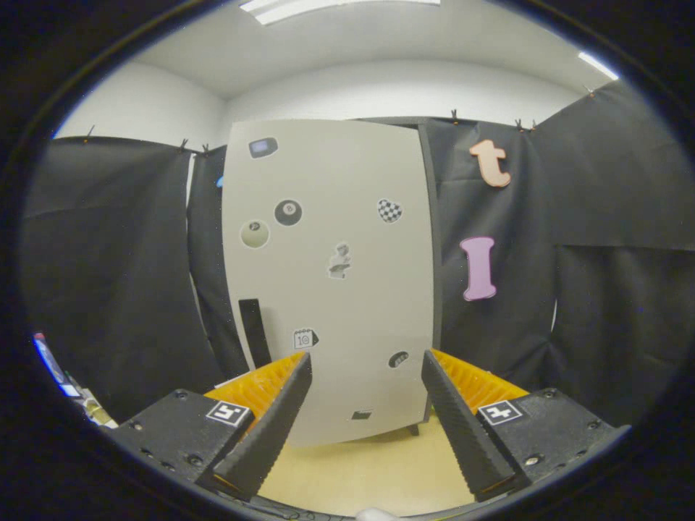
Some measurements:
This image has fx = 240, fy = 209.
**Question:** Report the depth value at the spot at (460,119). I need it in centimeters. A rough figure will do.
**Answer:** That's 87 centimeters.

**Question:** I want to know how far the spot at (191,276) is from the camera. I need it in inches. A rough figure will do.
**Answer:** About 41 inches.

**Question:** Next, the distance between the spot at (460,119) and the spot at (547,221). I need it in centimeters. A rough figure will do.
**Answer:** Just about 71 centimeters.

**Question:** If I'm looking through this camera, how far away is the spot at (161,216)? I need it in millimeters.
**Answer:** It's roughly 875 millimeters from the lens.

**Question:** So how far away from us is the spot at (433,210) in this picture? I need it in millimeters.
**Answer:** The spot at (433,210) sits about 397 millimeters away.

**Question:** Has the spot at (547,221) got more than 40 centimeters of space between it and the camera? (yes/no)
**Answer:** Yes.

